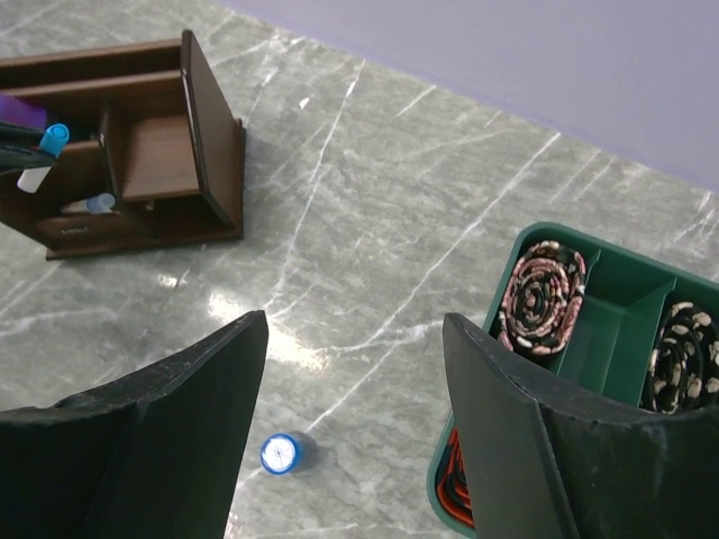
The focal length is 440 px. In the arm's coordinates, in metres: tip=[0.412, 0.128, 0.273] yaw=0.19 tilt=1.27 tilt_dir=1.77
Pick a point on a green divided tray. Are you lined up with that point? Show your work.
Green divided tray: pixel (630, 291)
Spot straight below the gripper: (377, 401)
Offset right in the picture ≈ 0.221 m
Offset up in the picture ≈ 0.087 m
Picture right, in the arm's axes = (cos(yaw), sin(yaw)) = (cos(0.19), sin(0.19)) = (0.982, 0.189)
Picture up, in the arm's axes = (-sin(yaw), cos(yaw)) = (-0.189, 0.982)
Move = offset right × picture right + offset up × picture up = 0.221 × (0.982, 0.189) + 0.087 × (-0.189, 0.982) = (0.201, 0.127) m
Goal = tip + move = (0.412, 0.128) + (0.201, 0.127) = (0.613, 0.255) m
Length of the move = √(0.201² + 0.127²) = 0.238 m
Lined up (within 0.02 m)? 0.238 ≥ 0.02, so no
